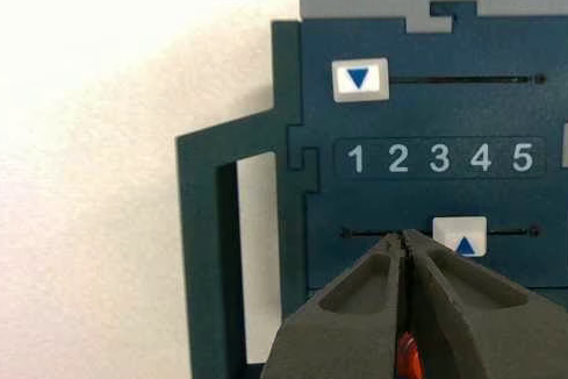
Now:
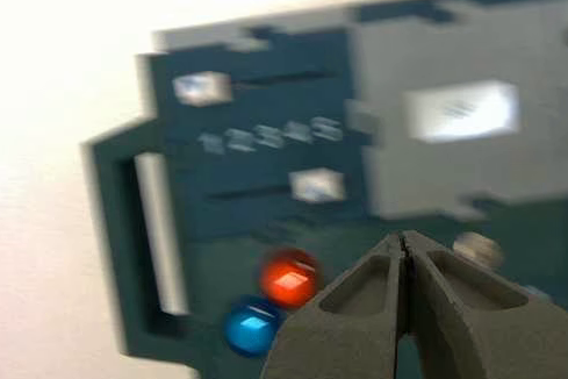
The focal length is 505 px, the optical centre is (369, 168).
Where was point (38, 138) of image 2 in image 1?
[85, 103]
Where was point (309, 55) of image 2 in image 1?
[516, 49]
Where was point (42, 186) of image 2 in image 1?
[83, 164]
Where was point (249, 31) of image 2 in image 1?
[439, 6]
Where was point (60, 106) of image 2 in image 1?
[118, 64]
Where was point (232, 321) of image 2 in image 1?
out of view
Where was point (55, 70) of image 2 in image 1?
[115, 16]
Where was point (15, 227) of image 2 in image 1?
[44, 211]
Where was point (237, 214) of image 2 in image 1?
hidden
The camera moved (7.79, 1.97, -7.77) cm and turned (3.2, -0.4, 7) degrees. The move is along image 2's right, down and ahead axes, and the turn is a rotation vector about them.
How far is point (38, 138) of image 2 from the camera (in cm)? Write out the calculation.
Same point in image 1: (85, 103)
Lens distortion: small
Corrected for the turn = (85, 103) rotated by (-3.2, 0.4, -7) degrees = (87, 166)
Shift in x = 87 - 38 = 49 px
Pixels from centre = 87 - 369 = -282 px
Depth = (focal length * move right - pixels from centre * move ahead) / shift = (505 * 7.79 - (-282) * (-7.77)) / 49 = (3933.95 - 2191.14) / 49 = 1742.81 / 49 = 35.6 cm
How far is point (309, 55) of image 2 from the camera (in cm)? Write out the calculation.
Same point in image 1: (516, 49)
Lens distortion: small
Corrected for the turn = (516, 49) rotated by (-3.2, 0.4, -7) degrees = (504, 61)
Shift in x = 504 - 309 = 195 px
Pixels from centre = 504 - 369 = 135 px
Depth = (focal length * move right - pixels from centre * move ahead) / shift = (505 * 7.79 - 135 * (-7.77)) / 195 = (3933.95 - (-1048.95)) / 195 = 4982.9 / 195 = 25.6 cm
